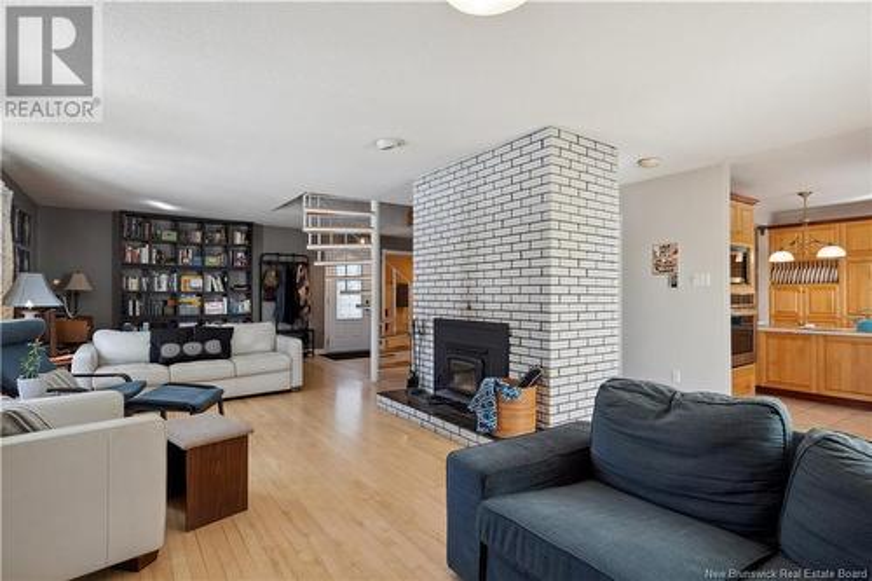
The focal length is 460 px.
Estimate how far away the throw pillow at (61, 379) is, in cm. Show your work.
Edge pixels: (41, 375), (80, 387)
Physical span: about 27.2 cm
Span in pixels = sqrt((80 - 41)^2 + (387 - 375)^2) = 41 px
Distance = focal length * physical span / span in pixels = 460 * 27.2 / 41 = 305.2 cm
